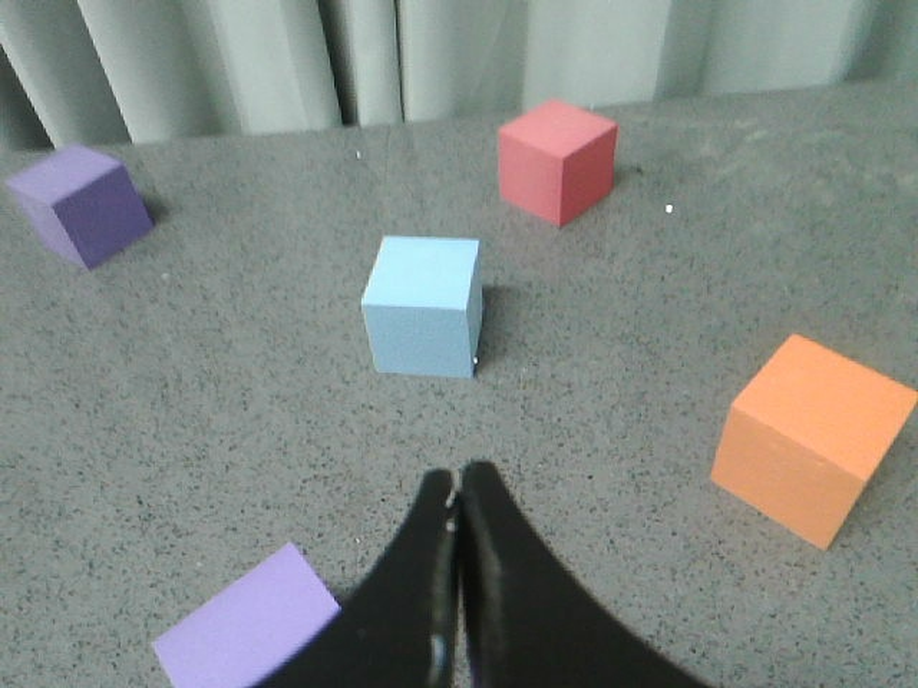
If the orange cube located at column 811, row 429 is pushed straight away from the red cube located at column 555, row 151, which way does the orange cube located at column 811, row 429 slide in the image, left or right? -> right
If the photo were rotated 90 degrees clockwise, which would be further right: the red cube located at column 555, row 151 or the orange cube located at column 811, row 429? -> the red cube
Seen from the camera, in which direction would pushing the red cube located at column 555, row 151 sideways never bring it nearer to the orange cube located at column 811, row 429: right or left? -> left
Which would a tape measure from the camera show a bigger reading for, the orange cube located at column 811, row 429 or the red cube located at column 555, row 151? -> the red cube
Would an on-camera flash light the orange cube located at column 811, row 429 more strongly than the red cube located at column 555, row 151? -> yes
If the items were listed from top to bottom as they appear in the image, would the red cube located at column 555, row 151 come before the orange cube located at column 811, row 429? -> yes
